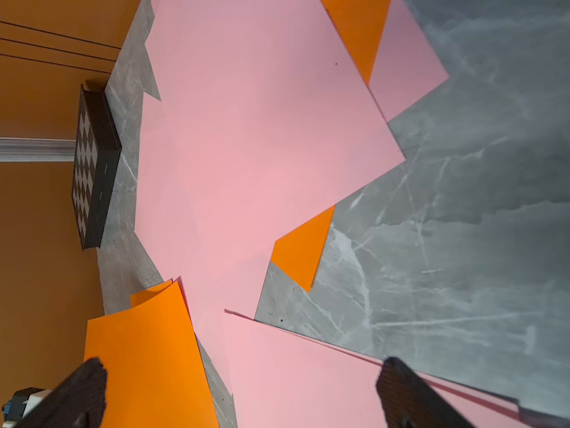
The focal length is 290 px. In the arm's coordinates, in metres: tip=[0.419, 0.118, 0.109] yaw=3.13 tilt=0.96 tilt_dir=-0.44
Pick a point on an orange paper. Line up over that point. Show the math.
Orange paper: pixel (296, 255)
Going straight down, the gripper lands at: (392, 297)
Error right in the picture ≈ -0.067 m
Error up in the picture ≈ 0.006 m
Picture right, in the arm's axes = (cos(yaw), sin(yaw)) = (cos(3.13), sin(3.13)) = (-1.000, 0.012)
Picture up, in the arm's axes = (-sin(yaw), cos(yaw)) = (-0.012, -1.000)
Move = error right · picture right + error up · picture up = -0.067 · (-1.000, 0.012) + 0.006 · (-0.012, -1.000) = (0.067, -0.007) m
Goal = tip + move = (0.419, 0.118) + (0.067, -0.007) = (0.486, 0.111) m
Distance to move = √(0.067² + (-0.007)²) = 0.067 m
Lined up to begin with (within 0.02 m)? 0.067 ≥ 0.02, so no
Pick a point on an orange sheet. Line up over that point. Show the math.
Orange sheet: pixel (160, 427)
Going straight down, the gripper lands at: (392, 297)
Error right in the picture ≈ -0.248 m
Error up in the picture ≈ -0.230 m
Picture right, in the arm's axes = (cos(yaw), sin(yaw)) = (cos(3.13), sin(3.13)) = (-1.000, 0.012)
Picture up, in the arm's axes = (-sin(yaw), cos(yaw)) = (-0.012, -1.000)
Move = error right · picture right + error up · picture up = -0.248 · (-1.000, 0.012) + (-0.230) · (-0.012, -1.000) = (0.251, 0.227) m
Goal = tip + move = (0.419, 0.118) + (0.251, 0.227) = (0.670, 0.345) m
Distance to move = √(0.251² + 0.227²) = 0.338 m
Lined up to begin with (within 0.02 m)? 0.338 ≥ 0.02, so no
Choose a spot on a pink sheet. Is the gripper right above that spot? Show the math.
Pink sheet: pixel (310, 418)
Going straight down, the gripper lands at: (392, 297)
Error right in the picture ≈ -0.051 m
Error up in the picture ≈ -0.101 m
Picture right, in the arm's axes = (cos(yaw), sin(yaw)) = (cos(3.13), sin(3.13)) = (-1.000, 0.012)
Picture up, in the arm's axes = (-sin(yaw), cos(yaw)) = (-0.012, -1.000)
Move = error right · picture right + error up · picture up = -0.051 · (-1.000, 0.012) + (-0.101) · (-0.012, -1.000) = (0.052, 0.100) m
Goal = tip + move = (0.419, 0.118) + (0.052, 0.100) = (0.471, 0.218) m
Distance to move = √(0.052² + 0.100²) = 0.113 m
Lined up (within 0.02 m)? 0.113 ≥ 0.02, so no
